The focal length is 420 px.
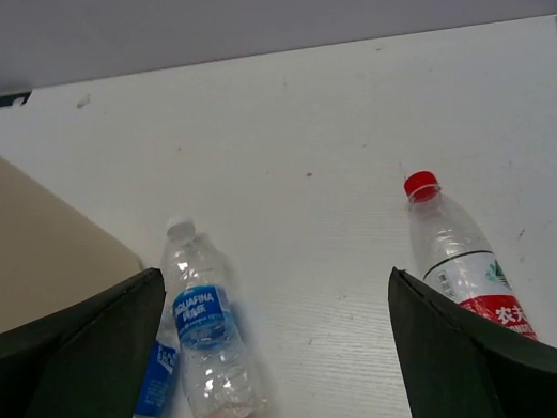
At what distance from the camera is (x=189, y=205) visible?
54.3cm

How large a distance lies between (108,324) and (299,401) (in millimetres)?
316

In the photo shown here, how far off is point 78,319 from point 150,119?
60.4cm

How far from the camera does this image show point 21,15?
671 millimetres

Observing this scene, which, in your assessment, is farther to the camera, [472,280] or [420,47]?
[420,47]

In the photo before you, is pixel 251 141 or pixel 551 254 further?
pixel 251 141

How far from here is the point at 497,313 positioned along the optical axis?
29.8 cm

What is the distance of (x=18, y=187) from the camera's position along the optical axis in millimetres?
358

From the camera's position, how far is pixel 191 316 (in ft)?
1.308

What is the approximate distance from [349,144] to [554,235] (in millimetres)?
236

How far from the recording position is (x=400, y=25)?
55.0cm

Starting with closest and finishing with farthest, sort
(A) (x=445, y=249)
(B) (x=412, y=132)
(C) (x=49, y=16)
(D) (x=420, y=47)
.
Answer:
(A) (x=445, y=249), (B) (x=412, y=132), (D) (x=420, y=47), (C) (x=49, y=16)

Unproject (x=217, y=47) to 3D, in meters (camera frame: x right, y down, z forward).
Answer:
(-0.091, -0.243, 0.647)

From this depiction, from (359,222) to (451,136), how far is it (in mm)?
142

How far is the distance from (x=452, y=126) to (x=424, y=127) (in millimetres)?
30

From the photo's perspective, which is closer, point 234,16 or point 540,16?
point 540,16

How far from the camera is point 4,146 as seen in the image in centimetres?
76.5

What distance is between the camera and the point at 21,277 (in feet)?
1.207

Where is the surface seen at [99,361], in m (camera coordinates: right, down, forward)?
(-0.043, 0.037, 0.100)

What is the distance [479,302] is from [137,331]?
0.268 meters

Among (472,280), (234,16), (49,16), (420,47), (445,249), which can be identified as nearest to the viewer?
(472,280)

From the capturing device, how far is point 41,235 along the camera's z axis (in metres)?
0.379

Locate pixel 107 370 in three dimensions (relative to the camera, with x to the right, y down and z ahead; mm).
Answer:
(-43, 40, 104)
